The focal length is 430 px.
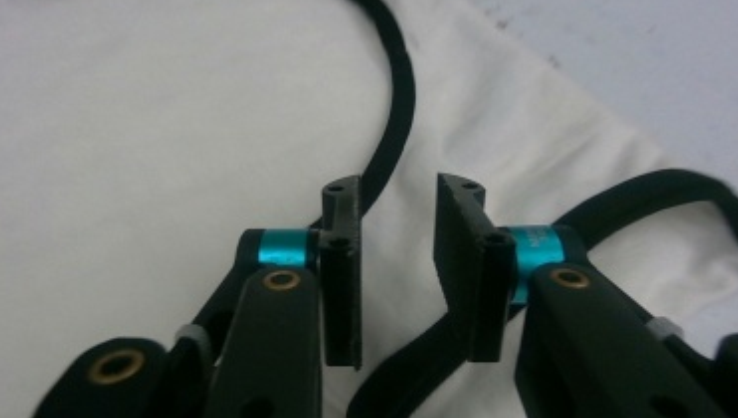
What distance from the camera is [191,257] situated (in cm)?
12.7

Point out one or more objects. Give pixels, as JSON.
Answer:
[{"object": "black band", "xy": [402, 399]}]

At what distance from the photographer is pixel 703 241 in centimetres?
15.4

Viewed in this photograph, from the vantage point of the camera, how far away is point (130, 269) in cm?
12.3

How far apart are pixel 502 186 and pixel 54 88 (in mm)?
169

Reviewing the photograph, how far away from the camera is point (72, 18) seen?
0.591 feet

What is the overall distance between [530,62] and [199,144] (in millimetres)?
147

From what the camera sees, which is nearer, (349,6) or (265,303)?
(265,303)

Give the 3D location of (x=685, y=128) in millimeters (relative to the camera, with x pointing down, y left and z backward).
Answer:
(-34, -134, -186)

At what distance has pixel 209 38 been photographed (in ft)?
0.598

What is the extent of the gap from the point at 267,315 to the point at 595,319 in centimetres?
4.7

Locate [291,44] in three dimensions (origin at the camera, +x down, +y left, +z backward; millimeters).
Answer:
(-71, 34, -186)

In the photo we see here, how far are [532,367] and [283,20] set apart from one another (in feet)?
0.585

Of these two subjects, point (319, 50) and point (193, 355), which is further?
point (319, 50)

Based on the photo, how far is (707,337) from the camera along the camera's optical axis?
135 millimetres

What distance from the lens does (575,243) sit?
83 mm

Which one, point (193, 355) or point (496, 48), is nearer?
point (193, 355)

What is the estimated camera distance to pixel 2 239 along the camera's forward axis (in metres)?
0.123
